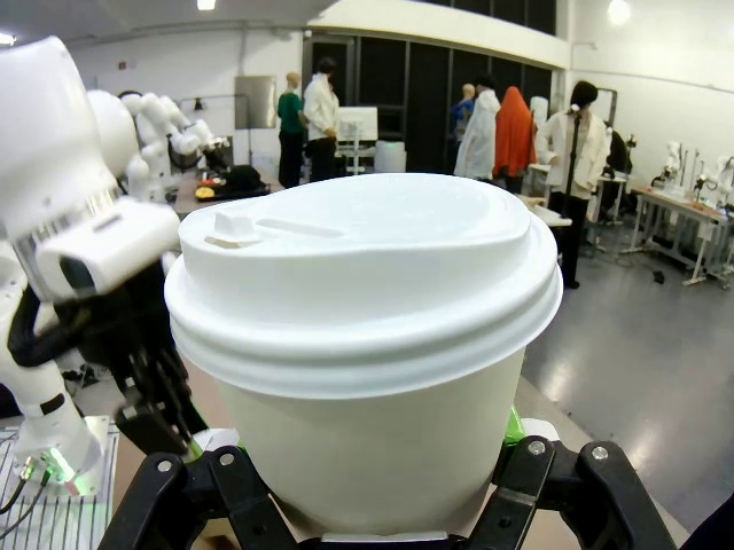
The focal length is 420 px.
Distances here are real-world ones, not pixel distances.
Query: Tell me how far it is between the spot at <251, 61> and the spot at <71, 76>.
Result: Around 20.7 feet.
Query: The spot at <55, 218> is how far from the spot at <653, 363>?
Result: Around 10.1 feet.
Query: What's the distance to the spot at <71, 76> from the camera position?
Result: Around 0.6 feet.
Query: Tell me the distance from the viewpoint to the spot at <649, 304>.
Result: Around 10.3 feet.
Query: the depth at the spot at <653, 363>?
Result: Around 7.7 feet.
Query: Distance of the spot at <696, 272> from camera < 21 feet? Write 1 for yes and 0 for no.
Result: 1
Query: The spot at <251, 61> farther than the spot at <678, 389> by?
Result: Around 11.1 feet.
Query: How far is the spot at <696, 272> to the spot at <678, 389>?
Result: Around 7.5 feet.
